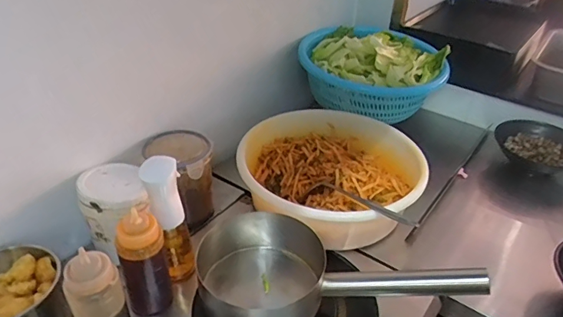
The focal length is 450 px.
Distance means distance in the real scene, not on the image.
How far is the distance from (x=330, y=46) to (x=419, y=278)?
2.125ft

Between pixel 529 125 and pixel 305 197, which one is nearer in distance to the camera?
pixel 305 197

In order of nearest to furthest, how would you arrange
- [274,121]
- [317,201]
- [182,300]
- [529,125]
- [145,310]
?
[145,310], [182,300], [317,201], [274,121], [529,125]

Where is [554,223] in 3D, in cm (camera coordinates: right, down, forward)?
(65.8, 15.7, 107.9)

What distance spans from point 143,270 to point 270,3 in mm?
899

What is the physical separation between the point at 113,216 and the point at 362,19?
1000 millimetres

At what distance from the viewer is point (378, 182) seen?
0.895 meters

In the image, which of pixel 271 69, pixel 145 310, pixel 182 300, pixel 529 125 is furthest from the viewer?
pixel 271 69

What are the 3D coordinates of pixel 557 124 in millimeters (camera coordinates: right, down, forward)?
(714, -89, 1155)

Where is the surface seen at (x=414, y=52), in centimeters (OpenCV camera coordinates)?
(33.9, -27.0, 113.6)

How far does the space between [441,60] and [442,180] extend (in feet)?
1.023

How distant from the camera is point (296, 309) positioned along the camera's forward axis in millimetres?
683

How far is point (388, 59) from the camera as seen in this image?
1.081 metres

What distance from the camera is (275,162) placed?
100.2cm

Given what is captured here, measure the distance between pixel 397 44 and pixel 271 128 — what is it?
425 millimetres

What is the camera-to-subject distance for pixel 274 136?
3.417 feet

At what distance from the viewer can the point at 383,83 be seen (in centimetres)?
104.5

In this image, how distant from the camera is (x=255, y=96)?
5.061 ft

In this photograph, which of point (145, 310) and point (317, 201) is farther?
point (317, 201)

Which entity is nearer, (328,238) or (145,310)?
(145,310)

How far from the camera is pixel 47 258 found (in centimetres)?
68.2

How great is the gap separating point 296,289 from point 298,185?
24.4cm

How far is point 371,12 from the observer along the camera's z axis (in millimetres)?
1368
